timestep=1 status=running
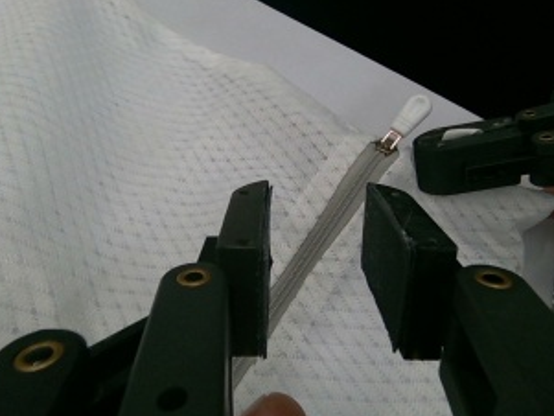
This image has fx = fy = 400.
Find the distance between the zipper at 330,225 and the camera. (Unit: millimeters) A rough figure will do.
Estimated at 174 mm.
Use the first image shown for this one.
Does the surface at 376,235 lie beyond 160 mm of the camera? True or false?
false
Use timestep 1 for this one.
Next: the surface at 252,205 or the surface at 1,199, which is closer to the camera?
The surface at 252,205 sits closer.
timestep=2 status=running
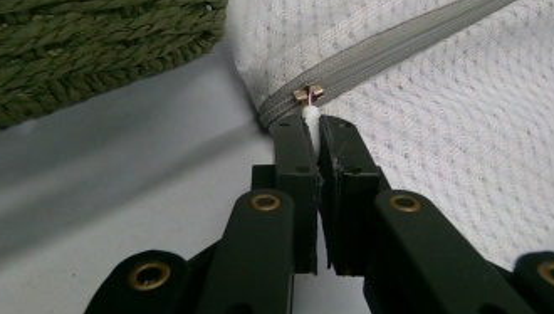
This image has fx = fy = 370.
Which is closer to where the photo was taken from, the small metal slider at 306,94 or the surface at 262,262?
The surface at 262,262 is closest.
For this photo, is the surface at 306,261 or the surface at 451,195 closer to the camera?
the surface at 306,261
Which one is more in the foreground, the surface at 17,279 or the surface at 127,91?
I'd say the surface at 17,279.
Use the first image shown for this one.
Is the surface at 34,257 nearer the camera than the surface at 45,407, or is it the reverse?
The surface at 45,407 is closest.
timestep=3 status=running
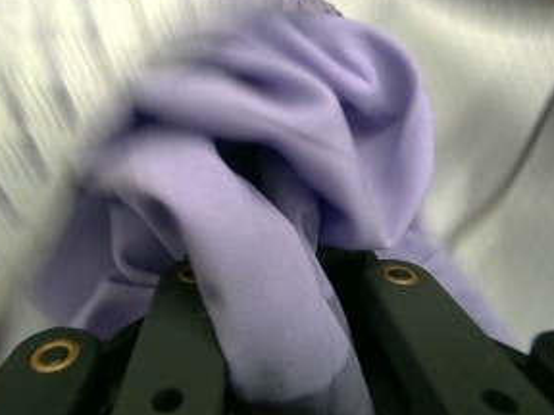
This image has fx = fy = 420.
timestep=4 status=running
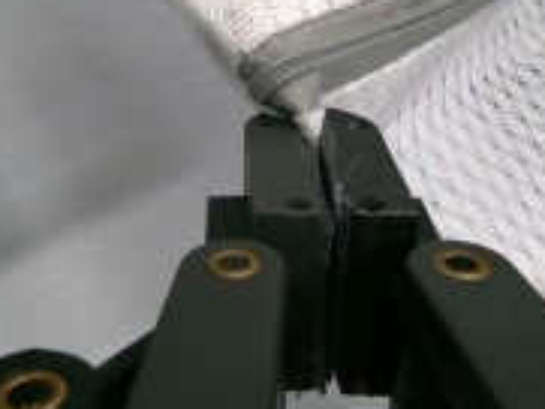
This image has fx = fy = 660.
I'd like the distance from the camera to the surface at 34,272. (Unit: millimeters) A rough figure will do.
About 124 mm from the camera.
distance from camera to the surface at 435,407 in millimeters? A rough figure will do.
Around 72 mm.
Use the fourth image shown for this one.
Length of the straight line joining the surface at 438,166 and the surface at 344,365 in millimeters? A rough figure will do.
Just about 81 mm.
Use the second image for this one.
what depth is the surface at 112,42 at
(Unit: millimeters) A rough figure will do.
99 mm, roughly.
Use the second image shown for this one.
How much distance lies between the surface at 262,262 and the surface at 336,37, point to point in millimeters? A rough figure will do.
82 mm
